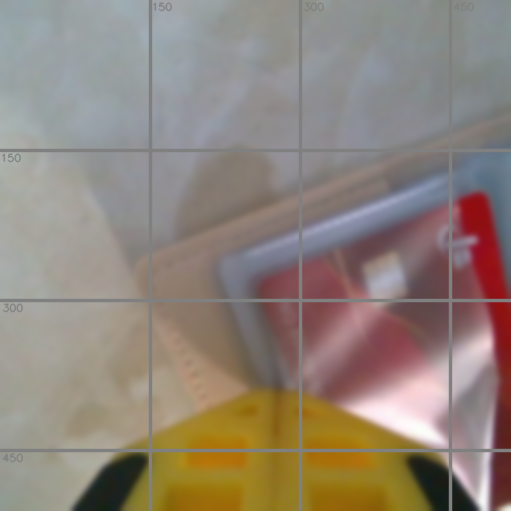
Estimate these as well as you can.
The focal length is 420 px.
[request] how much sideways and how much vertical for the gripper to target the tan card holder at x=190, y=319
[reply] The offset is 0.02 m left and 0.02 m up.
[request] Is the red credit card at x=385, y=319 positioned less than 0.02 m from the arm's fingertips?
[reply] no
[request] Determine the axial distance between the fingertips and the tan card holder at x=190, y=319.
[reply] 0.01 m in the pointing direction.
